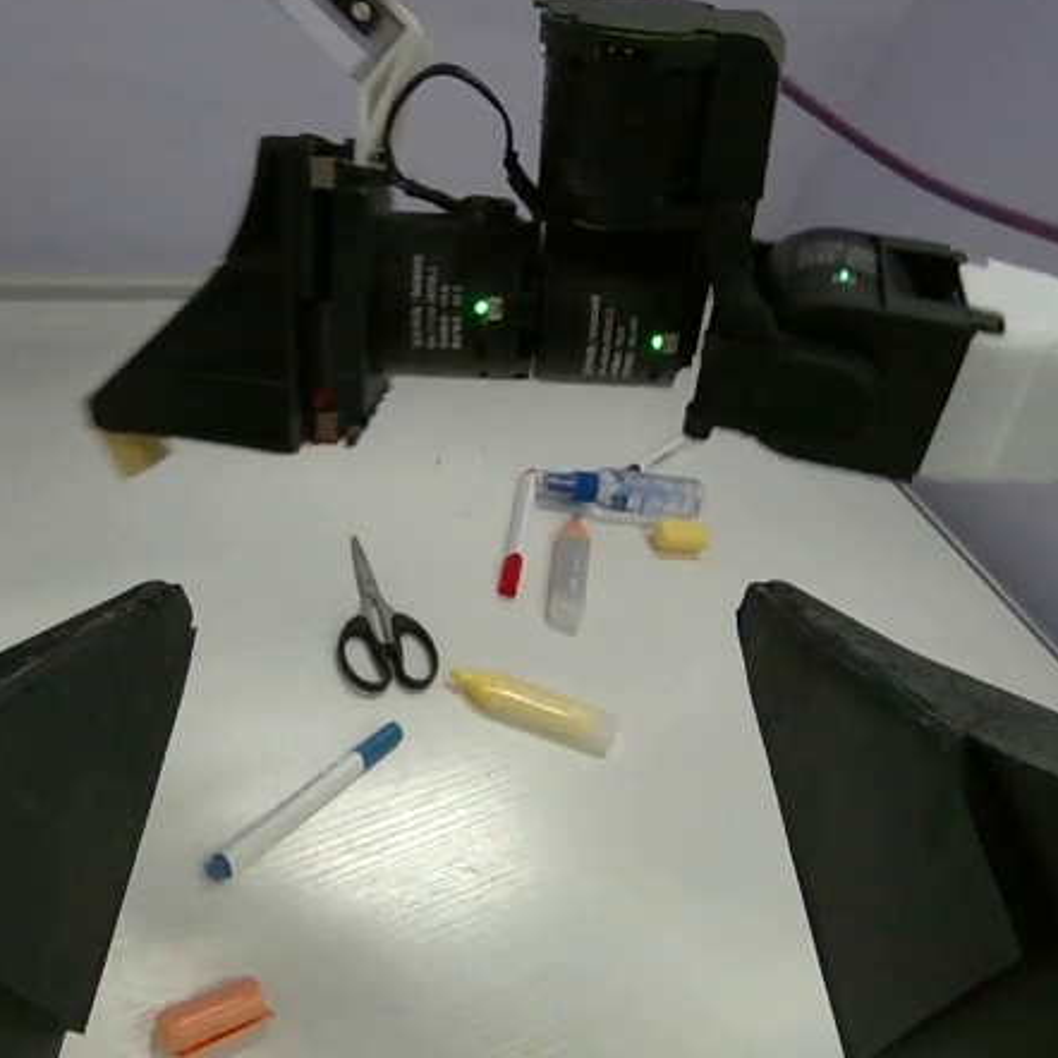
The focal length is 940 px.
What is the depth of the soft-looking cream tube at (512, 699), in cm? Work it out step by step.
Physical size ~ 10.3 cm
Edges: (450, 676), (613, 737)
Apparent size = sqrt((613 - 450)**2 + (737 - 676)**2) = 174 px
Depth = focal length * physical size / apparent size = 940 * 10.3 / 174 = 55.6 cm
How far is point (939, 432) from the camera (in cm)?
28.2
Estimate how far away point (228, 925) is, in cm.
41.0
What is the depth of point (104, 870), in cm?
12.0
